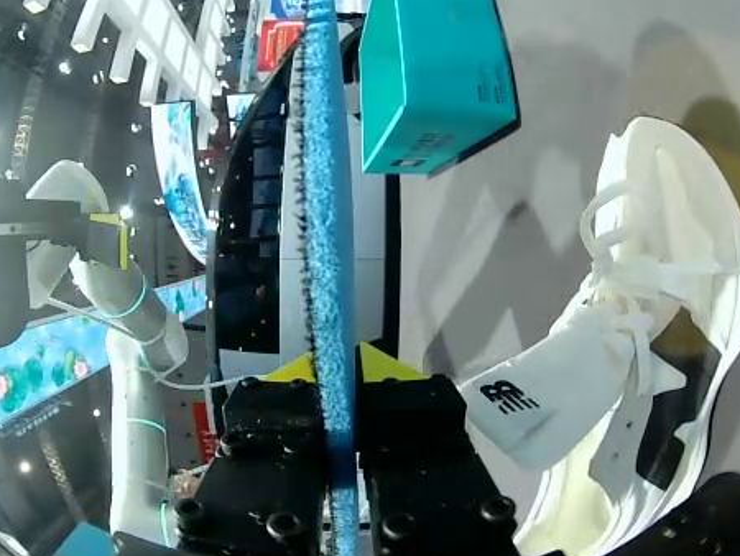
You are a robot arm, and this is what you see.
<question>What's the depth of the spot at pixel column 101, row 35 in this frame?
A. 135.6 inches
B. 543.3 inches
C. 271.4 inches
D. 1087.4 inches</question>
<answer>A.</answer>
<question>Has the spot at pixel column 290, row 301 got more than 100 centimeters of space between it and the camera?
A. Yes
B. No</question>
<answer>A.</answer>
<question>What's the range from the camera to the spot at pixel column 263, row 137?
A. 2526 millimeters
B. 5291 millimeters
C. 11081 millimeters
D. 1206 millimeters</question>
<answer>A.</answer>
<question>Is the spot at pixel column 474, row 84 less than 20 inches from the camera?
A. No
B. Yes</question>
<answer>B.</answer>
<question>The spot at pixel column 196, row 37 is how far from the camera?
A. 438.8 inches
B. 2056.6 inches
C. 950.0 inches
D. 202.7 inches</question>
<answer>D.</answer>
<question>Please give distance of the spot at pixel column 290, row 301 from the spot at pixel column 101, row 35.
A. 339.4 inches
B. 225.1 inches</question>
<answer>B.</answer>
